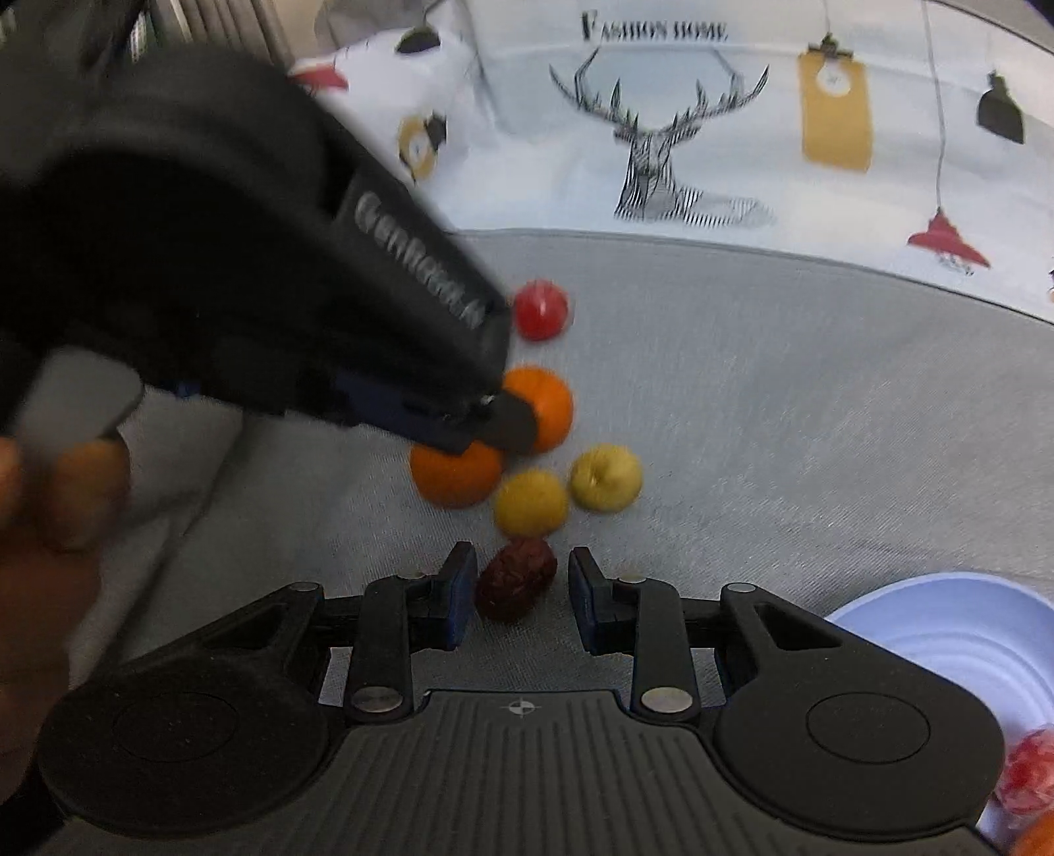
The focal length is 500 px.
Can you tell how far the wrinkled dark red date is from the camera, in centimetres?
Approximately 16.5 centimetres.
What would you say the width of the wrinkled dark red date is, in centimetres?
Approximately 2.1 centimetres.
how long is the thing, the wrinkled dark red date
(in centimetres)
Approximately 3.5 centimetres.
